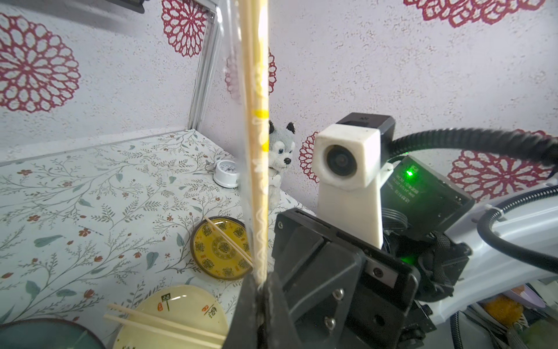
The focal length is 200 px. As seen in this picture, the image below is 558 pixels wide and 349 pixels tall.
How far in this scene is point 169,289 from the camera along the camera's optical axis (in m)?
0.325

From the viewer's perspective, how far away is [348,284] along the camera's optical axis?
10.4 centimetres

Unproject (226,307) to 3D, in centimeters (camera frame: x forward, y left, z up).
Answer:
(34.3, 6.8, -22.2)

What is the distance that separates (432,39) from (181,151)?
28.92 inches

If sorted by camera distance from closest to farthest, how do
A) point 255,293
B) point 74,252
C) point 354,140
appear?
point 255,293 → point 354,140 → point 74,252

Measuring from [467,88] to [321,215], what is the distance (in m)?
0.560

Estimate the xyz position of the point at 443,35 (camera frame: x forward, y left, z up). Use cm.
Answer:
(44.4, -40.7, 29.1)

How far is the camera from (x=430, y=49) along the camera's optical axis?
0.459 meters

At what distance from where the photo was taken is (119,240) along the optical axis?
36.3cm

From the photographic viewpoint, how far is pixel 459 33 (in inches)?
17.01

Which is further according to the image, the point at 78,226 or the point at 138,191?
the point at 138,191

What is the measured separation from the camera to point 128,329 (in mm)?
271

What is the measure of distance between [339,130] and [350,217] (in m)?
0.058

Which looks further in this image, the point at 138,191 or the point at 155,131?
the point at 155,131

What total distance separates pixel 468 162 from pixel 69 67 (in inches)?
37.87

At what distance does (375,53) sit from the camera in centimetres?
50.7

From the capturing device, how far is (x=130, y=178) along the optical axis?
19.17 inches

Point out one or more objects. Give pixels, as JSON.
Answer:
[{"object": "chopsticks", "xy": [254, 181]}]
